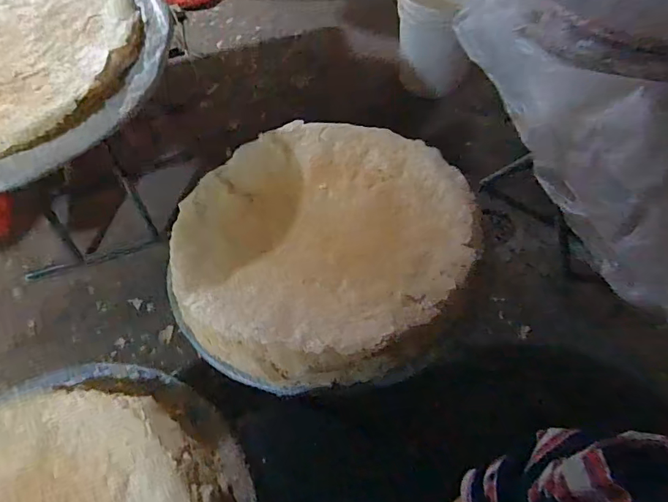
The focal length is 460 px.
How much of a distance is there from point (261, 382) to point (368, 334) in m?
0.210

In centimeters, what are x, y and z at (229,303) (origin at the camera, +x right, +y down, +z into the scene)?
(-18.6, 9.3, 82.0)

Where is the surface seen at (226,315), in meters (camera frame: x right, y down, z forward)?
(-0.187, 0.113, 0.802)

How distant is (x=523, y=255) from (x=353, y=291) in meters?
0.865

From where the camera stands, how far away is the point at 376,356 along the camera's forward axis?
765mm

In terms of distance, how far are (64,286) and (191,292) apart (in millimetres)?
887

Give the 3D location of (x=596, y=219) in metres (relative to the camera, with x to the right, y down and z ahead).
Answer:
(0.479, -0.058, 0.849)

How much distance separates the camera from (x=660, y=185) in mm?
731

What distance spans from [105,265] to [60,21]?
29.72 inches

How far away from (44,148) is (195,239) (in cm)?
31.8

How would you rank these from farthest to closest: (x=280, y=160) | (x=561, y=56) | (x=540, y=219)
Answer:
(x=540, y=219) → (x=280, y=160) → (x=561, y=56)

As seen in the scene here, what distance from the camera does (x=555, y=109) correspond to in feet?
2.803

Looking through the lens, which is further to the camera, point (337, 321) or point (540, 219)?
point (540, 219)

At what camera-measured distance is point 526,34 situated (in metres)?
0.892

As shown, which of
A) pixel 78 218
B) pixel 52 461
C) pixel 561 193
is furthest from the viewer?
pixel 78 218

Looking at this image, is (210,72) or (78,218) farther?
(210,72)

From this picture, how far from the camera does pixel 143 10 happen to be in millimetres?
1041

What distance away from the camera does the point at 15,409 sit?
0.787m

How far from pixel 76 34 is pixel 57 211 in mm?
737

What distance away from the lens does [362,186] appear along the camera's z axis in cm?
101.1

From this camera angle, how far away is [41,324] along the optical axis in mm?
1425

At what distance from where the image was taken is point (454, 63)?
1584mm
